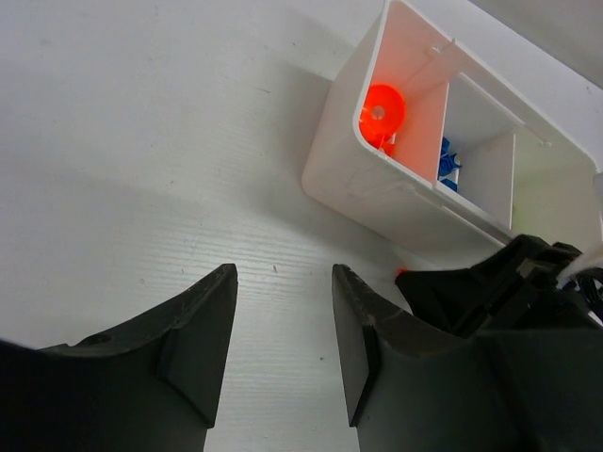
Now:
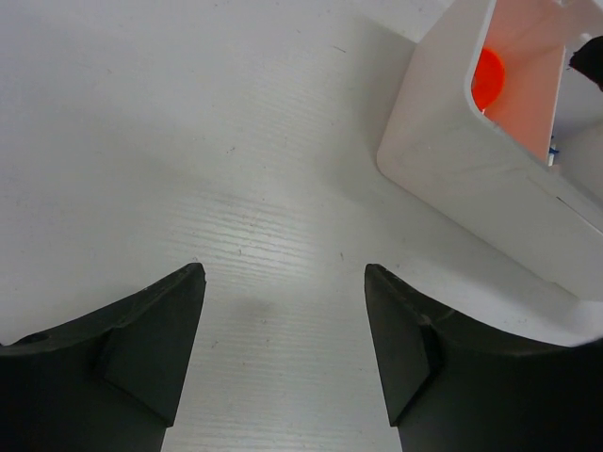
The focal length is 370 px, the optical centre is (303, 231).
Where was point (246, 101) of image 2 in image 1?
[182, 140]
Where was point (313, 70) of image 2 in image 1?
[241, 109]
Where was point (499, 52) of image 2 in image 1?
[400, 87]
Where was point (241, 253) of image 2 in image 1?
[184, 273]
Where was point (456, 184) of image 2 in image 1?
[367, 200]
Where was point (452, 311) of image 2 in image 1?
on the gripper
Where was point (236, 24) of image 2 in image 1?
[169, 74]
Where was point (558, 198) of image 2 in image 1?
[443, 207]
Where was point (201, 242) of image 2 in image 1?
[146, 265]
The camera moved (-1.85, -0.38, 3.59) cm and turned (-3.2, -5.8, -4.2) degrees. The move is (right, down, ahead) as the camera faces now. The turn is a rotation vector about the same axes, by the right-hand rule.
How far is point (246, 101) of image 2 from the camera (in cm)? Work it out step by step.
In image 1: (182, 140)
Lens distortion: small
Corrected for the turn = (182, 140) rotated by (3.2, 5.8, 4.2) degrees = (228, 113)
Disparity in x = 228 − 246 = -18 px
Pixels from centre = 228 − 303 = -75 px
Depth = (focal length × move right − pixels from centre × move ahead) / disparity = (370 × (-1.85) − (-75) × 3.59) / (-18) = (-684.5 − (-269.25)) / (-18) = -415.25 / (-18) = 23.1 cm
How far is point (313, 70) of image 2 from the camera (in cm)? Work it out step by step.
In image 1: (241, 109)
Lens distortion: small
Corrected for the turn = (241, 109) rotated by (3.2, 5.8, 4.2) degrees = (288, 84)
Disparity in x = 288 − 313 = -25 px
Pixels from centre = 288 − 303 = -15 px
Depth = (focal length × move right − pixels from centre × move ahead) / disparity = (370 × (-1.85) − (-15) × 3.59) / (-25) = (-684.5 − (-53.85)) / (-25) = -630.65 / (-25) = 25.2 cm
